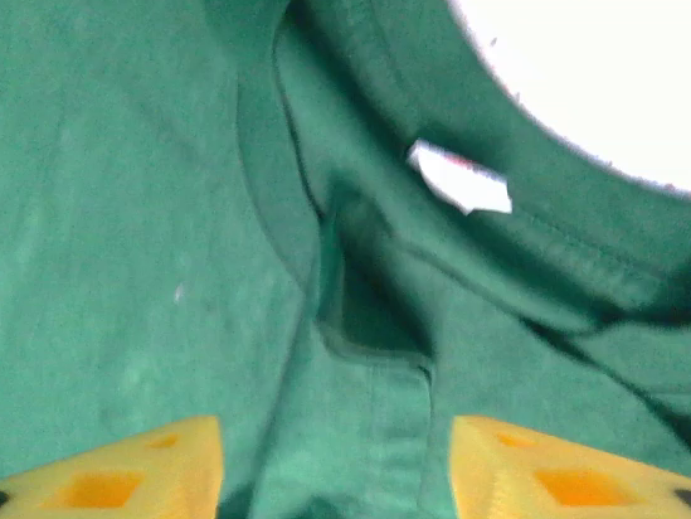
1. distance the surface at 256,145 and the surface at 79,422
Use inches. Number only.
8.9
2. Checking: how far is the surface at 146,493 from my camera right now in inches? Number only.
2.5
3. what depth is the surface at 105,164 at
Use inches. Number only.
7.8
